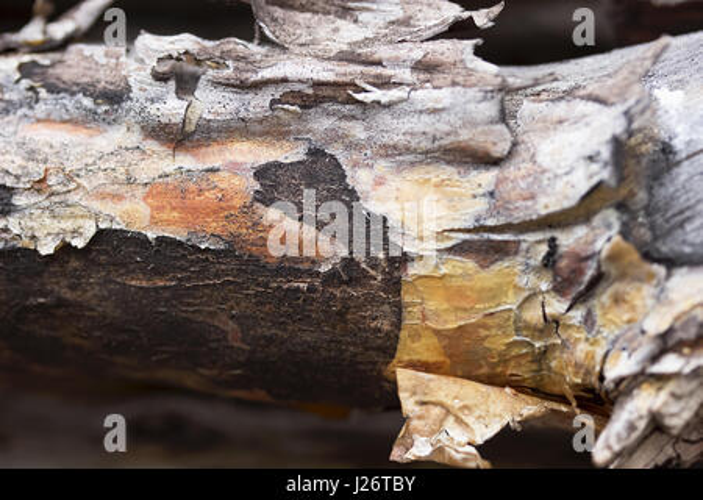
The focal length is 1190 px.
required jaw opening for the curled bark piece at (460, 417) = 26 millimeters
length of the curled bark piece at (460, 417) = 50 millimeters
